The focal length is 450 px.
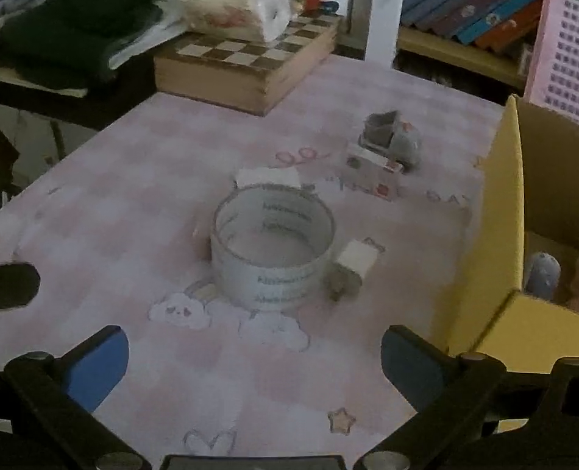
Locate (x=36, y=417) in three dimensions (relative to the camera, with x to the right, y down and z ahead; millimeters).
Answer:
(-42, 31, 63)

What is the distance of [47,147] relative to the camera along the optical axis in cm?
113.1

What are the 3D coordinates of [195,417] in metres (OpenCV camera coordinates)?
(-0.052, 0.105, 0.243)

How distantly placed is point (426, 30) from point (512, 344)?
590 mm

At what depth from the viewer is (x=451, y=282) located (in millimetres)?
333

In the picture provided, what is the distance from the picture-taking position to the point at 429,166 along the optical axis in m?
0.445

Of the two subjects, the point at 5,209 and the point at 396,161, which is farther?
the point at 396,161

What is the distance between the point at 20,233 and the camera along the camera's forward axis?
33.0 centimetres

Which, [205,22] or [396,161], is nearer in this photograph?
[396,161]

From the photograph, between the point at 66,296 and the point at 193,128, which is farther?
the point at 193,128

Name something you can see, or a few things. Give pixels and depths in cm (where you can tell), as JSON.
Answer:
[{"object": "white card", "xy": [267, 178], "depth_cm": 35.9}, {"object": "small box", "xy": [373, 168], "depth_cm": 38.9}, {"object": "yellow cardboard box", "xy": [499, 244]}]

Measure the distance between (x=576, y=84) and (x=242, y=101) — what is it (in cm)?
45.4

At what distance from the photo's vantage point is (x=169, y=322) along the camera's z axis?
289 mm

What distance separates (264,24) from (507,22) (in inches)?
14.83

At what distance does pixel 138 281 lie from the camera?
0.309 metres

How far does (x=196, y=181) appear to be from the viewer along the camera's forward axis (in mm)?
396

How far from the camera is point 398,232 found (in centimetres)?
36.9

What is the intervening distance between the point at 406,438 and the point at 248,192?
0.282m
